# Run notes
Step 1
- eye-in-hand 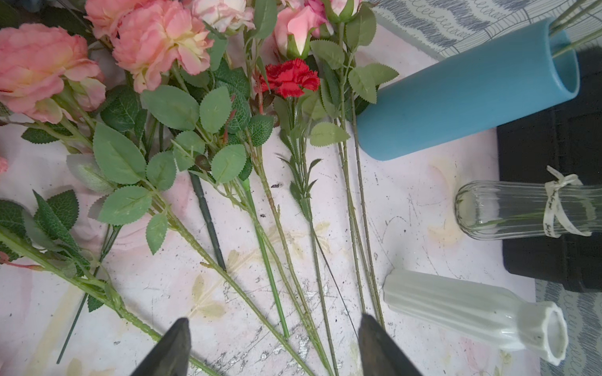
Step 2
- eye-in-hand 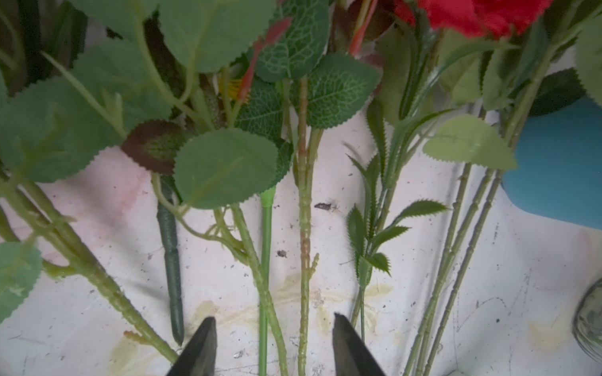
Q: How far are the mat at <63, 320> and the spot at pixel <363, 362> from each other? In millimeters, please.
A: 147 mm
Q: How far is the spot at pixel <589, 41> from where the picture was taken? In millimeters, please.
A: 150 mm
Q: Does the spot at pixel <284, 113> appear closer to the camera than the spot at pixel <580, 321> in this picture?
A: yes
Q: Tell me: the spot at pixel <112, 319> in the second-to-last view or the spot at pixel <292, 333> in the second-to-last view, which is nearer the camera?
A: the spot at pixel <112, 319> in the second-to-last view
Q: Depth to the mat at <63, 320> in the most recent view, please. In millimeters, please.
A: 125 mm
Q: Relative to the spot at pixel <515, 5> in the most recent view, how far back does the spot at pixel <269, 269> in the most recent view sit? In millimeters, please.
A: 56 mm
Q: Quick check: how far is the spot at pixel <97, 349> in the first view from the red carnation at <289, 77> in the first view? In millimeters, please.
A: 304 mm
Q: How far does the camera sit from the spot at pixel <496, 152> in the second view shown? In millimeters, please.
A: 168 mm
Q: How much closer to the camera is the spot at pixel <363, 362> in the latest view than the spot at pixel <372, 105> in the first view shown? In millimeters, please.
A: 299 mm
